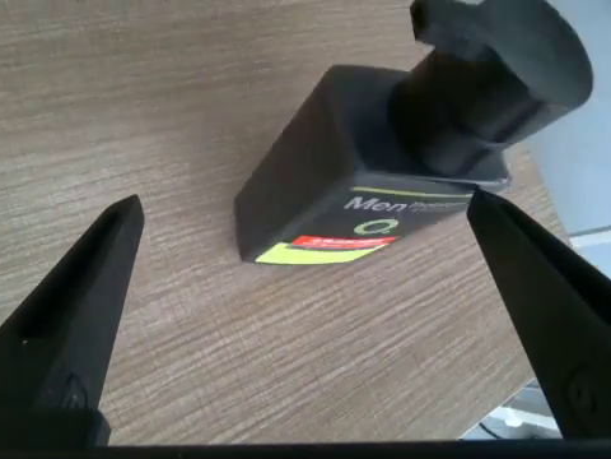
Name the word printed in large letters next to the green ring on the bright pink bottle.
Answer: The bottle is black or dark grey rather than bright pink, and the word on it is "Men".
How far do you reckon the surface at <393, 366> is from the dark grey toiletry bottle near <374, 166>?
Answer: 5.7 inches.
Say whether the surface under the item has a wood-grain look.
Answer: Yes, it does.
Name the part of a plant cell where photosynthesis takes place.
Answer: The chloroplast
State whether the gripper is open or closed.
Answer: The gripper is open, with its two fingers spread wide apart.
